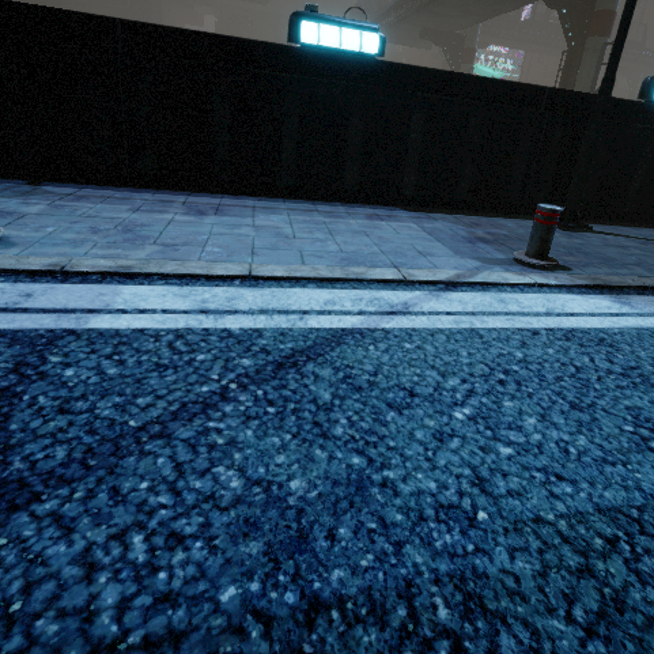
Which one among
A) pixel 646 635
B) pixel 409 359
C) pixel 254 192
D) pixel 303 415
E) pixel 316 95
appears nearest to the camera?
pixel 646 635

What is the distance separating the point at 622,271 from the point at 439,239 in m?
1.98

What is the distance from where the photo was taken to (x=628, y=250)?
5.32m

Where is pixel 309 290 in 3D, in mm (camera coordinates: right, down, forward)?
(-123, -287, 3271)

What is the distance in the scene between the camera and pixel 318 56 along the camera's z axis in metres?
5.61

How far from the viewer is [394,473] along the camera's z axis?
1.65 m

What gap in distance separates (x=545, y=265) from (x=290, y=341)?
3007 mm

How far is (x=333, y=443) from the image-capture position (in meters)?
1.77

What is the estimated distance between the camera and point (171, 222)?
4.55m

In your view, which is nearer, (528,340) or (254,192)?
(528,340)

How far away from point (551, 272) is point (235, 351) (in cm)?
330

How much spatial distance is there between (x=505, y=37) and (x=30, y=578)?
56.1m

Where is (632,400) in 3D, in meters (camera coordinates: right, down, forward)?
(1.60, 0.38, 2.18)

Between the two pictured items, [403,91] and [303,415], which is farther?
[403,91]

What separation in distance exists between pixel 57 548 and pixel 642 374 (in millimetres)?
2830

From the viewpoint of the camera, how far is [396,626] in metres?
1.18

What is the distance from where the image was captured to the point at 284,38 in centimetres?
5224

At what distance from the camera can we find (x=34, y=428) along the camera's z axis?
5.75ft

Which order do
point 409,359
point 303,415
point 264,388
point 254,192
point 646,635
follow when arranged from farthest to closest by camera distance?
point 254,192, point 409,359, point 264,388, point 303,415, point 646,635

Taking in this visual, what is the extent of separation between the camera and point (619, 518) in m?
1.51

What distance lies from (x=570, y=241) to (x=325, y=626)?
575cm

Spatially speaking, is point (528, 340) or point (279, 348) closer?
point (279, 348)

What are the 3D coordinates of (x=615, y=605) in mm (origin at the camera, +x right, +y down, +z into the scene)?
(823, 787, 1244)
